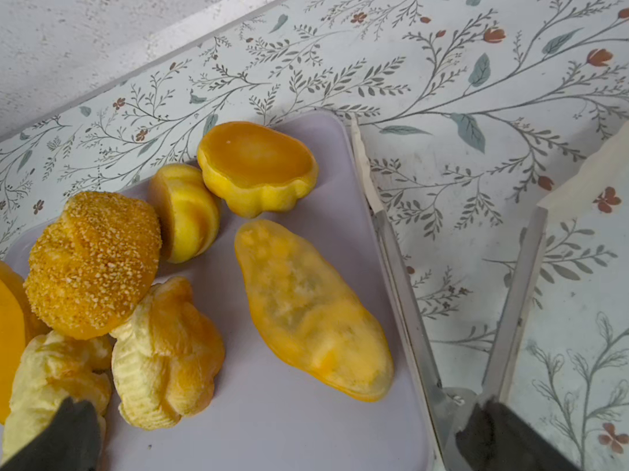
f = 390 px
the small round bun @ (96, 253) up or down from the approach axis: down
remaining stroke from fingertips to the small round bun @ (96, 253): 13.3 cm
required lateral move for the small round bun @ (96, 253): left
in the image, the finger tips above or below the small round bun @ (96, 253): below
